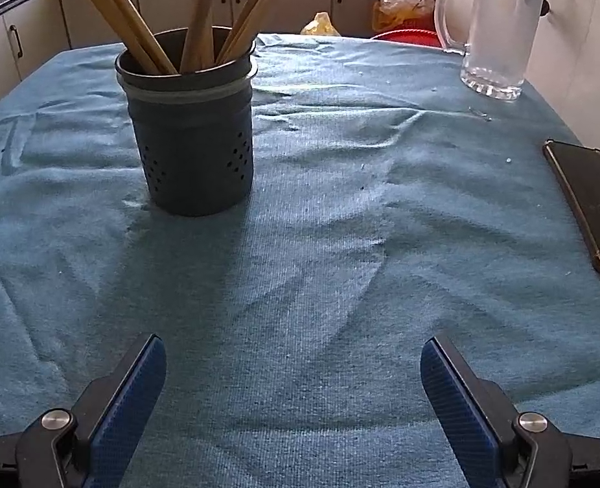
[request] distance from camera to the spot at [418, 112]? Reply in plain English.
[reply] Roughly 35.0cm.
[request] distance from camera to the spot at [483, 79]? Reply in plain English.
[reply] Roughly 40.0cm.
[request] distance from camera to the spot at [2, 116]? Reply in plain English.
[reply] Roughly 35.9cm.
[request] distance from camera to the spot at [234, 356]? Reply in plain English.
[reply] Roughly 18.7cm.
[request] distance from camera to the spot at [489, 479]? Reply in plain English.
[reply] Roughly 6.5cm.
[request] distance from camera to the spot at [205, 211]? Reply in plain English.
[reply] Roughly 25.0cm.
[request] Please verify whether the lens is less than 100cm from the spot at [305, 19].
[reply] nope
